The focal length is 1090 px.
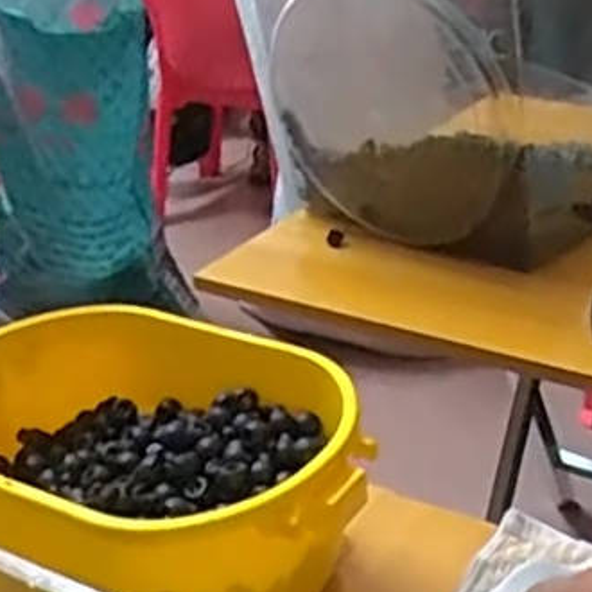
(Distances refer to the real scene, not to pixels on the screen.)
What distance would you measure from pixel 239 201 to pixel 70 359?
6.528 feet

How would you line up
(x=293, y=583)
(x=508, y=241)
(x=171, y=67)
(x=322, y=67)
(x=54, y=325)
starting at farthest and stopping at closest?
(x=171, y=67)
(x=322, y=67)
(x=508, y=241)
(x=54, y=325)
(x=293, y=583)

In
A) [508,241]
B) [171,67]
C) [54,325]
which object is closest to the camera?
[54,325]

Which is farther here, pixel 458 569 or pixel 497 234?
pixel 497 234

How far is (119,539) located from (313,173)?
0.562 m

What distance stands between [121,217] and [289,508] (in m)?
1.207

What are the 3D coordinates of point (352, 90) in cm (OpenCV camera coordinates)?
(7.0, -25.6, 134.8)

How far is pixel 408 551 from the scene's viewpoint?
0.606 metres

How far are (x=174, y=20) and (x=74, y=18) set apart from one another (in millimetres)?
489

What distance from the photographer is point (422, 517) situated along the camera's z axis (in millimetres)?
619

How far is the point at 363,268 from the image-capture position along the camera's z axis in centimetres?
94.2

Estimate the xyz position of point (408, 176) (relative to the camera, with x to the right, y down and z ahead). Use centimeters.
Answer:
(9.4, -10.0, 90.6)

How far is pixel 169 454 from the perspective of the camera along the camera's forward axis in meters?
0.570

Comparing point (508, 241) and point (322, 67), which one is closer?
point (508, 241)

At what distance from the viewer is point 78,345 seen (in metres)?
0.647

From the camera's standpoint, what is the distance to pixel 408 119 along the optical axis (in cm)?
134.5

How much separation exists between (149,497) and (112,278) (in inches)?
46.22

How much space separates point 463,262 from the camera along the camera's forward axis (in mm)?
934

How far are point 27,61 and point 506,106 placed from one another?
65.8 cm

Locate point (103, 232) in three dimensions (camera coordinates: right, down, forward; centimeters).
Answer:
(-28.7, -9.5, 164.8)

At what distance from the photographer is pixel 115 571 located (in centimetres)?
48.3

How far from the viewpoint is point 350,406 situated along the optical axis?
0.537 meters

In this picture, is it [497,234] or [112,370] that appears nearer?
[112,370]
